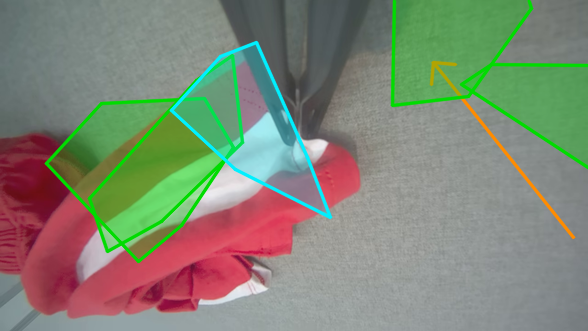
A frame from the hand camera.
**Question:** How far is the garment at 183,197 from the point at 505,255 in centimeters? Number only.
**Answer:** 16.9

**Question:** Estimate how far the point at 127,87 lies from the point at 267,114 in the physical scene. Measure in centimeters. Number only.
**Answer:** 8.6

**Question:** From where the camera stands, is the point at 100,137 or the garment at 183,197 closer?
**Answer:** garment at 183,197

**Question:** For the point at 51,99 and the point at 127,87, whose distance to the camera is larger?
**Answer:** point at 51,99

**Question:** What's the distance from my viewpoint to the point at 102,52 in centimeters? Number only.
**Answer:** 12.2

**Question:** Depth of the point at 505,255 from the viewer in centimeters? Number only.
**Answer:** 11.3

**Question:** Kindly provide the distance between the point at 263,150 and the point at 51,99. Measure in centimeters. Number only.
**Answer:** 16.4

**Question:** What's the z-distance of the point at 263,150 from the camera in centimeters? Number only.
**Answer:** 10.8

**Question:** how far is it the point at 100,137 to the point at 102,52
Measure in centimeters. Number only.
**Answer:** 5.8

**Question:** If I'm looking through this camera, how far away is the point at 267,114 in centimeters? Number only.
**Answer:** 10.6

